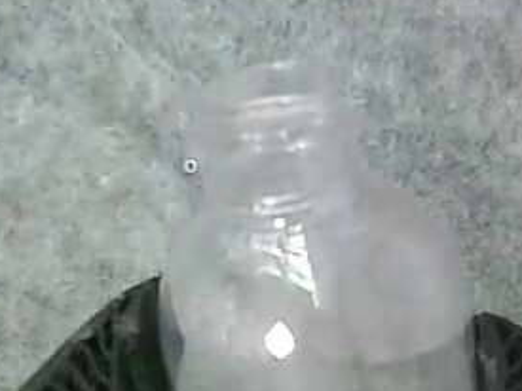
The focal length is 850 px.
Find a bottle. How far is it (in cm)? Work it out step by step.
Pixel: (317, 310)
Edges: (169, 365), (470, 345)
Size in pixels = sqrt((470 - 169)^2 + (365 - 345)^2) = 302 px
Real size: about 4.7 cm
Distance = focal length * real size / size in pixels = 850 * 4.7 / 302 = 13.2 cm
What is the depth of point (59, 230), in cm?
16.9
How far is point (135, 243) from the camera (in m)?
0.171
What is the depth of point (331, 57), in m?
0.175
